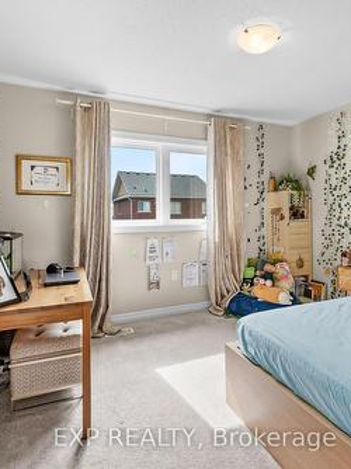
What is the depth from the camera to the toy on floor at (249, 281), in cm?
404.7
